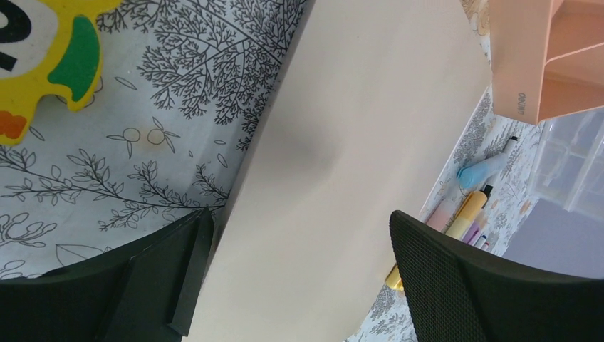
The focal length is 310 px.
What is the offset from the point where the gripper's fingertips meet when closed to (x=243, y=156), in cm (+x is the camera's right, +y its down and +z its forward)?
(-2.8, -2.8, 0.6)

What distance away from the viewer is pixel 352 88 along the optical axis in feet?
0.56

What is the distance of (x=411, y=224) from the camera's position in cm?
11.8

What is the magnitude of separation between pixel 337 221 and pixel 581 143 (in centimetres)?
48.2

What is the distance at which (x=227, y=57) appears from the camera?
0.424 feet

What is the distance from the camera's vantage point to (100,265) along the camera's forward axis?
0.252 feet

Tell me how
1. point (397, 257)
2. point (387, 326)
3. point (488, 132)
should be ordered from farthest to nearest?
point (387, 326)
point (488, 132)
point (397, 257)

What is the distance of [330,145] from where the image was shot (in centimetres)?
17.9

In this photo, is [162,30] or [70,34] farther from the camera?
[162,30]

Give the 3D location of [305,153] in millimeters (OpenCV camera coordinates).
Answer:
(1, -12, 171)

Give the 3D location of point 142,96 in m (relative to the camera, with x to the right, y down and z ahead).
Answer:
(-0.061, -0.030, 0.115)

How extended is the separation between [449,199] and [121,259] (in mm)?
356

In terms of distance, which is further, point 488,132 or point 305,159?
point 488,132

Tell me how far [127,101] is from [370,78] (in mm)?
124

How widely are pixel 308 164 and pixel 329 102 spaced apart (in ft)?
0.12

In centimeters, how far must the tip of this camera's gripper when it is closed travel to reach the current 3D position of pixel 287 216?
3.4

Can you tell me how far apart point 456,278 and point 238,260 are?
12.1 cm

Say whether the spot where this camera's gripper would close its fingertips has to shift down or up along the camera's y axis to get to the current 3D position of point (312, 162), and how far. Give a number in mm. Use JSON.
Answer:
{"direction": "up", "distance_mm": 26}

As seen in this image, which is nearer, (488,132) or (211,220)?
(211,220)

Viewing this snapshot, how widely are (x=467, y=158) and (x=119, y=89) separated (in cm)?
34.2

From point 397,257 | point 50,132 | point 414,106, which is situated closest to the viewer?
point 50,132

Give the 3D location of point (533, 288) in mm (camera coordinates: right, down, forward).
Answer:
(42, 21, 55)

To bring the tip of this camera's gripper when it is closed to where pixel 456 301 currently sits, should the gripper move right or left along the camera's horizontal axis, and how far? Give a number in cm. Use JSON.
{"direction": "right", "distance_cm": 4.4}

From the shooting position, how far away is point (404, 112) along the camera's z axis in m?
0.21

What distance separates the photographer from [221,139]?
0.14m

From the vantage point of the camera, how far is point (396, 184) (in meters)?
0.25

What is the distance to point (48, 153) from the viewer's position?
104 mm
